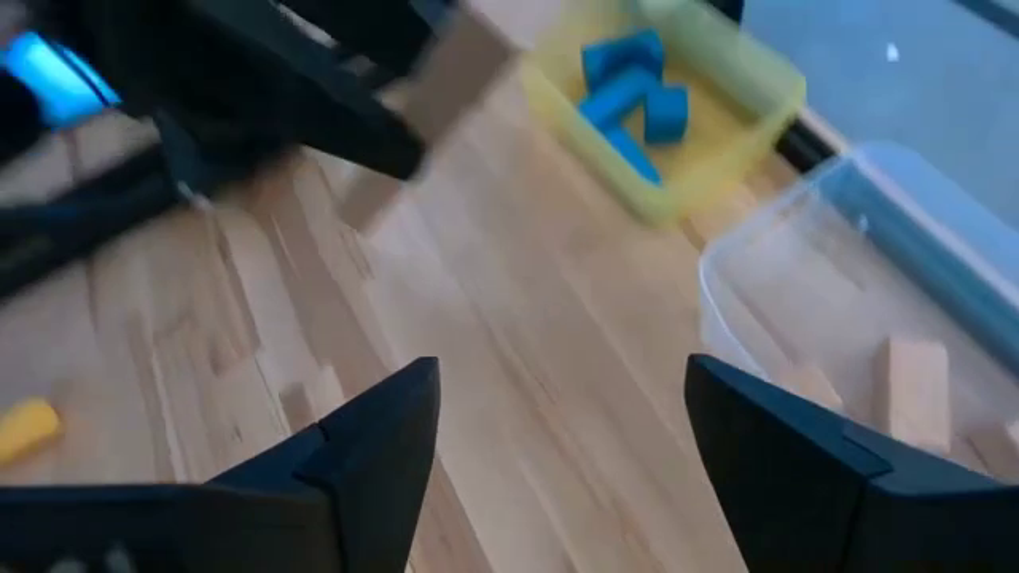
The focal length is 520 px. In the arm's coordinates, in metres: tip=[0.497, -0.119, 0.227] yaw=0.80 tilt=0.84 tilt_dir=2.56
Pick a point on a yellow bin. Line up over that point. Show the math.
Yellow bin: at (744, 85)
Where the gripper would land: (611, 483)
Offset right in the picture ≈ 0.116 m
Offset up in the picture ≈ 0.268 m
Picture right, in the arm's axes = (cos(yaw), sin(yaw)) = (cos(0.80), sin(0.80)) = (0.697, 0.717)
Picture up, in the arm's axes = (-sin(yaw), cos(yaw)) = (-0.717, 0.697)
Move = offset right * picture right + offset up * picture up = 0.116 * (0.697, 0.717) + 0.268 * (-0.717, 0.697) = (-0.111, 0.270) m
New position = tip + move = (0.497, -0.119) + (-0.111, 0.270) = (0.386, 0.151) m
Distance to move = sqrt((-0.111)^2 + 0.270^2) = 0.292 m
Lined up before the move (within 0.02 m)? 0.292 >= 0.02, so no
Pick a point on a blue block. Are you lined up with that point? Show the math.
Blue block: at (634, 50)
Where the gripper would land: (611, 483)
Offset right in the picture ≈ 0.043 m
Offset up in the picture ≈ 0.319 m
Picture right, in the arm's axes = (cos(yaw), sin(yaw)) = (cos(0.80), sin(0.80)) = (0.697, 0.717)
Picture up, in the arm's axes = (-sin(yaw), cos(yaw)) = (-0.717, 0.697)
Move = offset right * picture right + offset up * picture up = 0.043 * (0.697, 0.717) + 0.319 * (-0.717, 0.697) = (-0.199, 0.253) m
New position = tip + move = (0.497, -0.119) + (-0.199, 0.253) = (0.298, 0.134) m
Distance to move = sqrt((-0.199)^2 + 0.253^2) = 0.322 m
Lined up (within 0.02 m)? 0.322 >= 0.02, so no
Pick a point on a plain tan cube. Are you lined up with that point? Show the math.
Plain tan cube: at (911, 397)
Where the gripper would land: (611, 483)
Offset right in the picture ≈ 0.171 m
Offset up in the picture ≈ 0.042 m
Picture right, in the arm's axes = (cos(yaw), sin(yaw)) = (cos(0.80), sin(0.80)) = (0.697, 0.717)
Picture up, in the arm's axes = (-sin(yaw), cos(yaw)) = (-0.717, 0.697)
Move = offset right * picture right + offset up * picture up = 0.171 * (0.697, 0.717) + 0.042 * (-0.717, 0.697) = (0.089, 0.152) m
New position = tip + move = (0.497, -0.119) + (0.089, 0.152) = (0.586, 0.033) m
Distance to move = sqrt(0.089^2 + 0.152^2) = 0.176 m
Lined up (within 0.02 m)? 0.176 >= 0.02, so no
